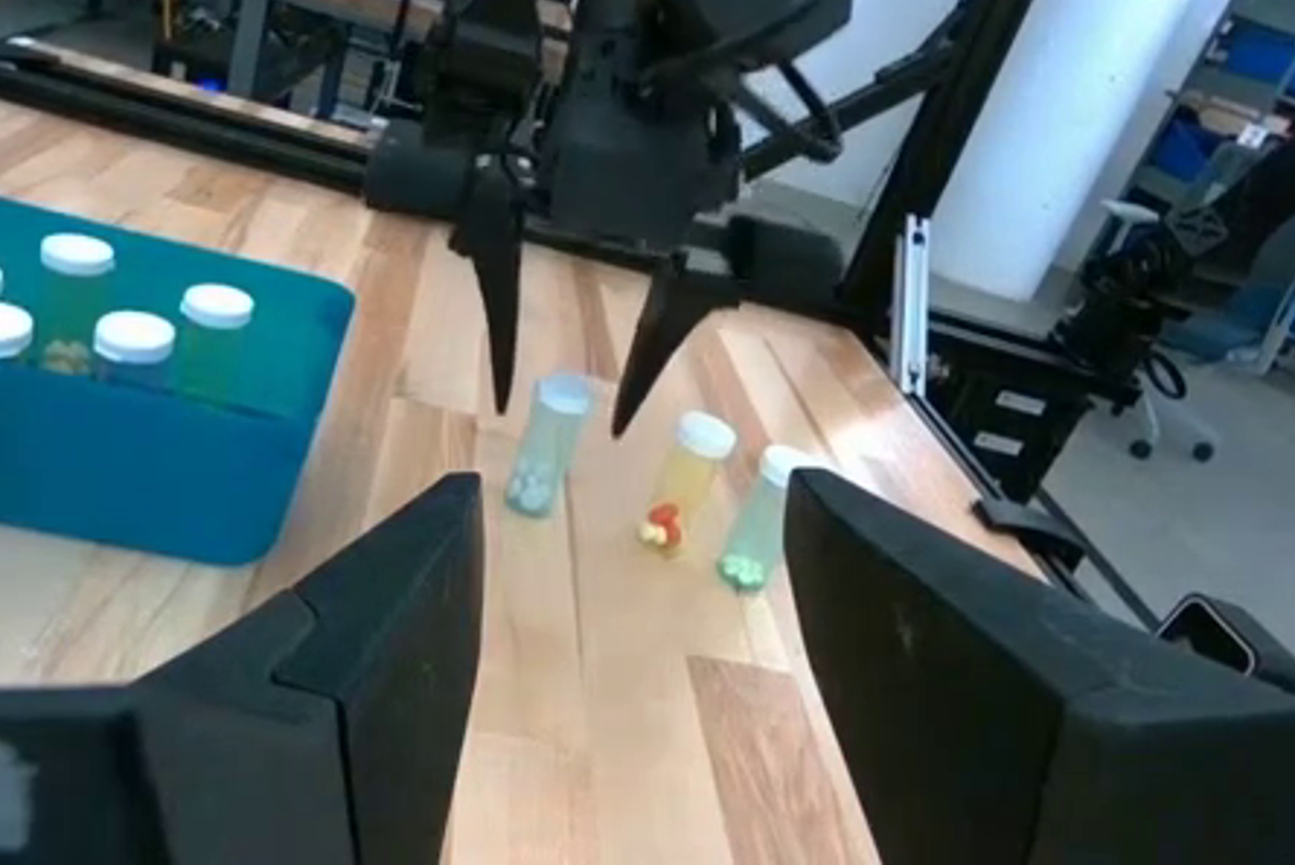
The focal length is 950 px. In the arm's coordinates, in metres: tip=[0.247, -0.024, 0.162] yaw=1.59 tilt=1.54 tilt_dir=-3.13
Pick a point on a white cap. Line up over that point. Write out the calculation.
White cap: pixel (135, 336)
Going straight down, the gripper lands: below the picture
Gap right in the picture ≈ -0.136 m
Gap up in the picture ≈ 0.218 m
Picture right, in the arm's axes = (cos(yaw), sin(yaw)) = (cos(1.59), sin(1.59)) = (-0.019, 1.000)
Picture up, in the arm's axes = (-sin(yaw), cos(yaw)) = (-1.000, -0.019)
Move = gap right × picture right + gap up × picture up = -0.136 × (-0.019, 1.000) + 0.218 × (-1.000, -0.019) = (-0.215, -0.140) m
New position = tip + move = (0.247, -0.024) + (-0.215, -0.140) = (0.032, -0.164) m
Distance to move = √((-0.215)² + (-0.140)²) = 0.257 m
Lined up before the move (within 0.02 m)? 0.257 ≥ 0.02, so no
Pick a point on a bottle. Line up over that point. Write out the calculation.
Bottle: pixel (705, 432)
Going straight down, the gripper lands: below the picture
Gap right in the picture ≈ 0.088 m
Gap up in the picture ≈ 0.273 m
Picture right, in the arm's axes = (cos(yaw), sin(yaw)) = (cos(1.59), sin(1.59)) = (-0.019, 1.000)
Picture up, in the arm's axes = (-sin(yaw), cos(yaw)) = (-1.000, -0.019)
Move = gap right × picture right + gap up × picture up = 0.088 × (-0.019, 1.000) + 0.273 × (-1.000, -0.019) = (-0.275, 0.083) m
New position = tip + move = (0.247, -0.024) + (-0.275, 0.083) = (-0.028, 0.059) m
Distance to move = √((-0.275)² + 0.083²) = 0.287 m
Lined up before the move (within 0.02 m)? 0.287 ≥ 0.02, so no
